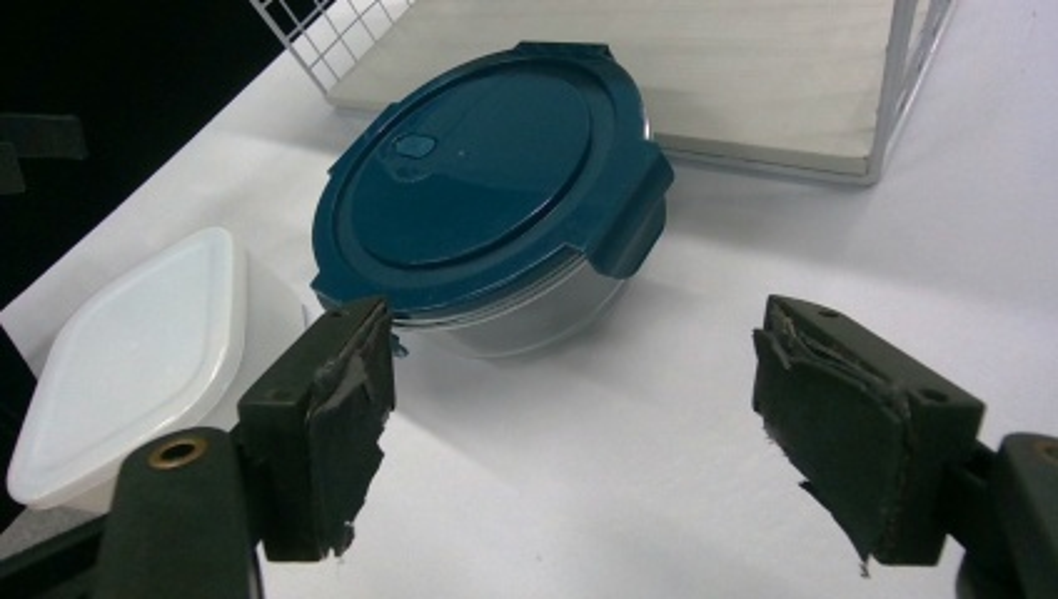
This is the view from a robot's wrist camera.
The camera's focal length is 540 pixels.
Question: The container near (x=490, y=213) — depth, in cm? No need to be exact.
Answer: Estimated at 20 centimetres.

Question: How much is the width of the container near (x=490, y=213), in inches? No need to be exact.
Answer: About 5 inches, judging by the image.

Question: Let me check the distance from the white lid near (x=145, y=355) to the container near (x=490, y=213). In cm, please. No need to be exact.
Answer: Just about 17 centimetres.

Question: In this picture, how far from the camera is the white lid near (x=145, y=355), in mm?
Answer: It's roughly 239 millimetres from the lens.

